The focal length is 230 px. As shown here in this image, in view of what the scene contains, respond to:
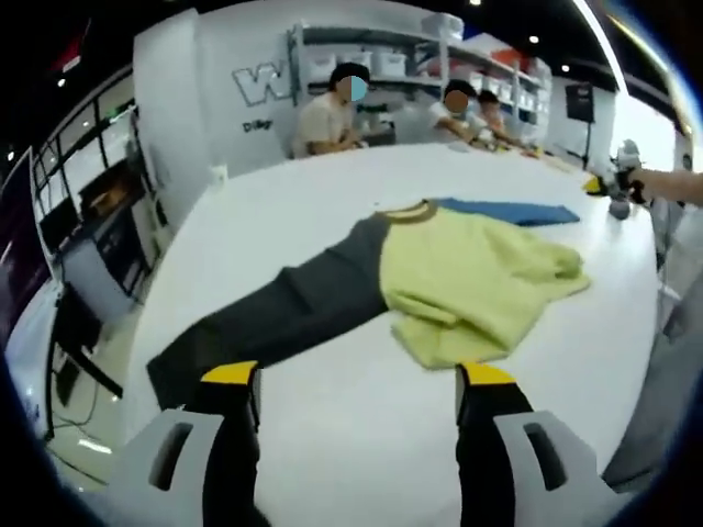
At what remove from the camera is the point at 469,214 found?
16.52 inches

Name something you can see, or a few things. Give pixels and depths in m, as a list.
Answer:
- blue sleeve [511, 211]: 0.431 m
- dark grey sleeve [286, 313]: 0.263 m
- white table [330, 439]: 0.154 m

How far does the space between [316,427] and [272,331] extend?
119mm

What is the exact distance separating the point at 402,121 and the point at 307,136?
994 mm

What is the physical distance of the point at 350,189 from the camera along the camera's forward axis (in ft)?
1.839

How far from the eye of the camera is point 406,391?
0.610 ft

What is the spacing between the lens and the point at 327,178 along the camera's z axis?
0.648 m

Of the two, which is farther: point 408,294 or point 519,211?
point 519,211

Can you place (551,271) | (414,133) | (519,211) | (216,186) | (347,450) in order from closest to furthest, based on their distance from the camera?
(347,450), (551,271), (519,211), (216,186), (414,133)

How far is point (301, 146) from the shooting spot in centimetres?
122.9

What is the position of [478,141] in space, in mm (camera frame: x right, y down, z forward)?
(678, -684, 1045)

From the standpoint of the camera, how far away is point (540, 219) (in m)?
0.403

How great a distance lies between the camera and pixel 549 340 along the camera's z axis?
0.196m

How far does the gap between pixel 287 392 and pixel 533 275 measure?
0.353 metres

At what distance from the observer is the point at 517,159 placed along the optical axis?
914 mm

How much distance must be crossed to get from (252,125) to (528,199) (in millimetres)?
2523

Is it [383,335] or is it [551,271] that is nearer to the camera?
[383,335]

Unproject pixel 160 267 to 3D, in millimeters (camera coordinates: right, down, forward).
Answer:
(-415, 8, 367)
